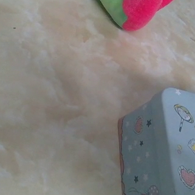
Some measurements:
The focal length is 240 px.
Input: Tell me the distance from the camera to the pale blue tin at (188, 160).
Output: 191 mm
Input: sideways offset the pale blue tin at (188, 160) vs gripper
Output: right: 90 mm
